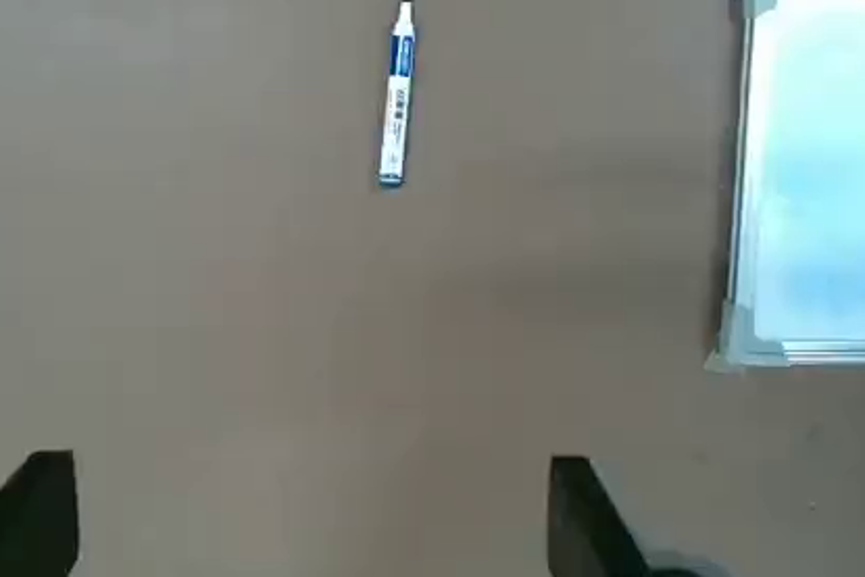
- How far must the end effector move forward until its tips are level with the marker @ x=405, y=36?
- 16.8 in
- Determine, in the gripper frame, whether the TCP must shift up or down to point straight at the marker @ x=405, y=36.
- up
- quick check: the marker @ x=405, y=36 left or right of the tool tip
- right
